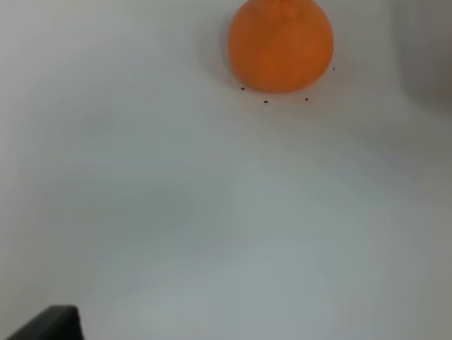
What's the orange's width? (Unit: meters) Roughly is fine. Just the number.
0.08
